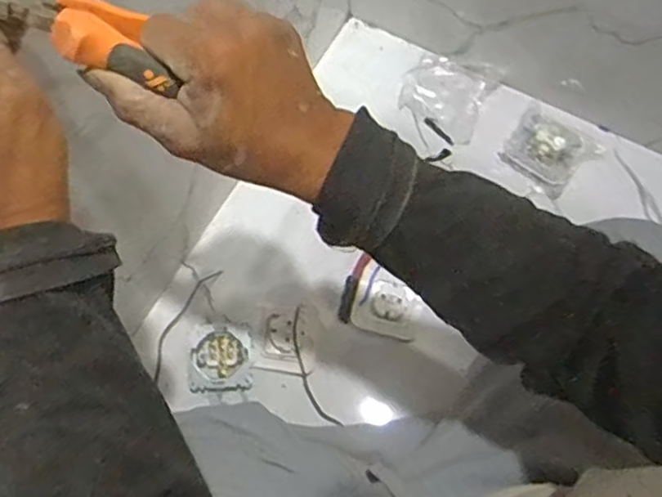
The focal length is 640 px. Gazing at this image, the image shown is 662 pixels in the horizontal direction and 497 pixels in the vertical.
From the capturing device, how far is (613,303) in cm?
35.3

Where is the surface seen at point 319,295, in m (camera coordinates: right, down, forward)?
(-0.014, 0.056, 0.761)

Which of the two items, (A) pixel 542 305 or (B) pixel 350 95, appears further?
(B) pixel 350 95

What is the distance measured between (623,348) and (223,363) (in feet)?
1.587

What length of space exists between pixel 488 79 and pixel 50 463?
732mm

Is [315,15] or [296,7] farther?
[315,15]

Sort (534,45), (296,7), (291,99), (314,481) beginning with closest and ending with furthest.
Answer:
(291,99)
(314,481)
(296,7)
(534,45)

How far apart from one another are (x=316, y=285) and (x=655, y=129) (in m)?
0.467

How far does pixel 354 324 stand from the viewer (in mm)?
757

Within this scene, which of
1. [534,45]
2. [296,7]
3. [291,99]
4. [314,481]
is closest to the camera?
[291,99]

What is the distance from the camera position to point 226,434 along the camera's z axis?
61.6cm

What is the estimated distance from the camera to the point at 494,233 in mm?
375

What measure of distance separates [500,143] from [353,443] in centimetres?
41.3

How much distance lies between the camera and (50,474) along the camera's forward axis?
30.9 centimetres

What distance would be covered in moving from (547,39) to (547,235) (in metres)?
0.462

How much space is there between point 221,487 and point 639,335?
387 mm

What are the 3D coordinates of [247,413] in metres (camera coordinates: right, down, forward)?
(-0.083, 0.163, 0.635)

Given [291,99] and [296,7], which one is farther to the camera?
[296,7]

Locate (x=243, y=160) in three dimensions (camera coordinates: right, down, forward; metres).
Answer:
(-0.048, -0.048, 0.350)

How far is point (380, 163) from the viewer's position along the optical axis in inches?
14.50

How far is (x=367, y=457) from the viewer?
0.658m

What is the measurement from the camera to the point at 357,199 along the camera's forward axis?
36.1 centimetres

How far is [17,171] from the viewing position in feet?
1.017
